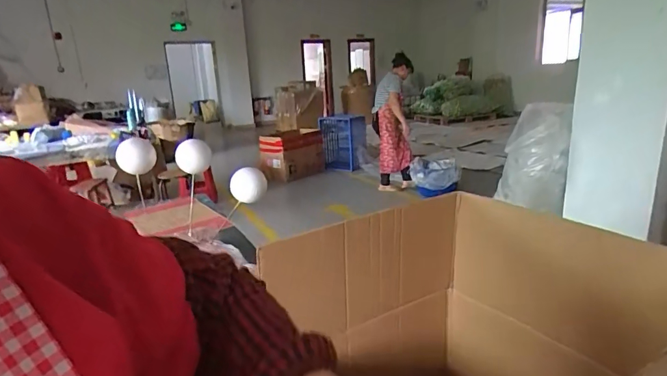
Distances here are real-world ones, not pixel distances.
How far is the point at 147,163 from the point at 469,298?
1.143 metres

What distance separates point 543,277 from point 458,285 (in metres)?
0.246

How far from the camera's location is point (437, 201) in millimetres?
1138

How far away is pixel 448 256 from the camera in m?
1.200

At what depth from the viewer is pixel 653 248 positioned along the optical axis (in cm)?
84.4

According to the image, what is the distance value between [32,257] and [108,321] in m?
0.043

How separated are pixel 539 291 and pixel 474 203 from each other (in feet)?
0.888

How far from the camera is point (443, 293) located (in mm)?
1238

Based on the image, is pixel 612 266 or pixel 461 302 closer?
pixel 612 266

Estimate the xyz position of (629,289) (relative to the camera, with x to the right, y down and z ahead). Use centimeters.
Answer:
(63.8, 21.8, 89.7)

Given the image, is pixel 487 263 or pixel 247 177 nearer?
pixel 487 263

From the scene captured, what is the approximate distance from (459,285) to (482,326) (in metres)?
0.126

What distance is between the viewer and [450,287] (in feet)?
4.030

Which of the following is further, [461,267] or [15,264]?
[461,267]

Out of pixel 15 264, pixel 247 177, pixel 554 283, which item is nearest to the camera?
pixel 15 264

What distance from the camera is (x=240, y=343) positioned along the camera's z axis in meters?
0.299

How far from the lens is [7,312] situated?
0.544ft

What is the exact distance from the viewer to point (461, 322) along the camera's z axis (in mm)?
1228

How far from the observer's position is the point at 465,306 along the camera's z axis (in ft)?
3.975

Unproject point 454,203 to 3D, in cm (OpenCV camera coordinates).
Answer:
(32.7, 4.1, 112.3)

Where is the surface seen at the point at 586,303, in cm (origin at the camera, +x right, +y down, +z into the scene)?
(59.4, 27.0, 97.6)

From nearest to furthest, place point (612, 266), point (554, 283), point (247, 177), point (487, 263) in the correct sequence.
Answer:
point (612, 266), point (554, 283), point (487, 263), point (247, 177)

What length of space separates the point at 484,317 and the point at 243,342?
3.393ft
